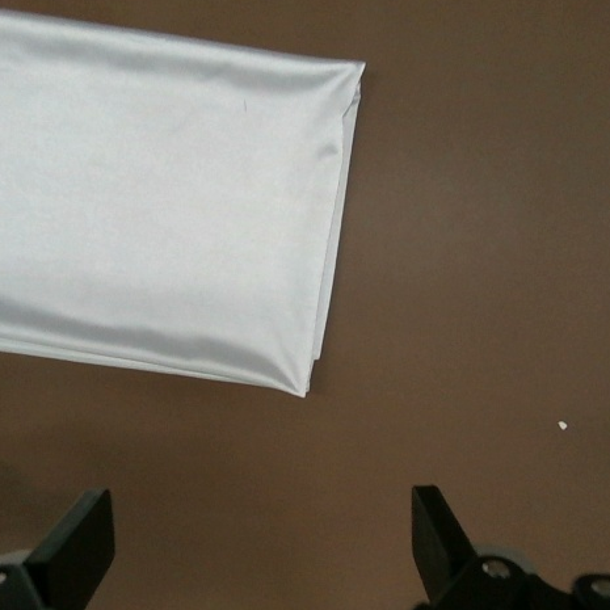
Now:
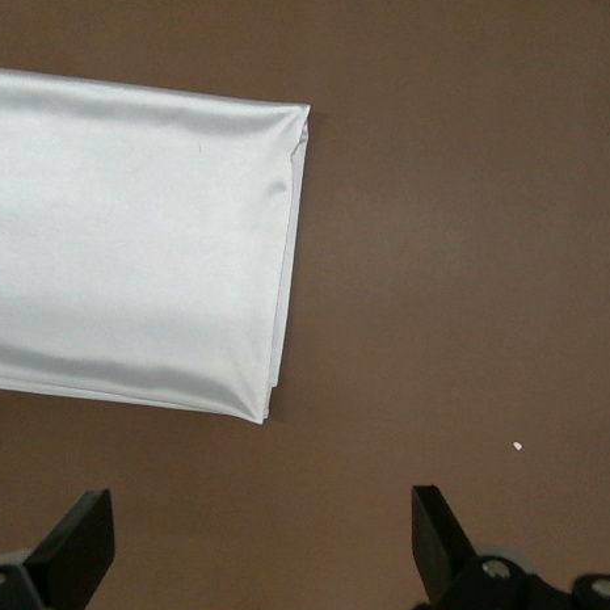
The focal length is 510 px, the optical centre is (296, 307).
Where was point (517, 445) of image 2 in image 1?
[563, 424]
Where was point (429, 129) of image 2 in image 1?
[488, 92]
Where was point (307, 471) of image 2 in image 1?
[347, 446]
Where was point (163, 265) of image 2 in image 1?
[204, 230]
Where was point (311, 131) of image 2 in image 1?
[363, 92]
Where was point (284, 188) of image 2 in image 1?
[334, 151]
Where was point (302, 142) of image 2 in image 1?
[354, 102]
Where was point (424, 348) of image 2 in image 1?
[472, 323]
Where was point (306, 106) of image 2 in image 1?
[361, 64]
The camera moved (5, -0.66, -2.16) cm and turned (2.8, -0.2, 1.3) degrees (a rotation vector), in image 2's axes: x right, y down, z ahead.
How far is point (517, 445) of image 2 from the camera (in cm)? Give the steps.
Match in image 1: (563, 424)
Lens distortion: small
With the camera's turn undone = (563, 424) rotated by (-2.8, 0.2, -1.3) degrees = (571, 445)
Disparity in x = 571 - 517 = 54 px
Pixels from centre = 571 - 296 = 275 px
Depth = (focal length * move right - pixels from centre * move ahead) / disparity = (510 * 5 - 275 * (-2.16)) / 54 = (2550 - (-594)) / 54 = 3144 / 54 = 58.2 cm
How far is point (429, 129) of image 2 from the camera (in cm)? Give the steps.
Match in image 1: (488, 92)
Lens distortion: small
With the camera's turn undone = (488, 92) rotated by (-2.8, 0.2, -1.3) degrees = (482, 116)
Disparity in x = 482 - 429 = 53 px
Pixels from centre = 482 - 296 = 186 px
Depth = (focal length * move right - pixels from centre * move ahead) / disparity = (510 * 5 - 186 * (-2.16)) / 53 = (2550 - (-401.76)) / 53 = 2951.76 / 53 = 55.7 cm
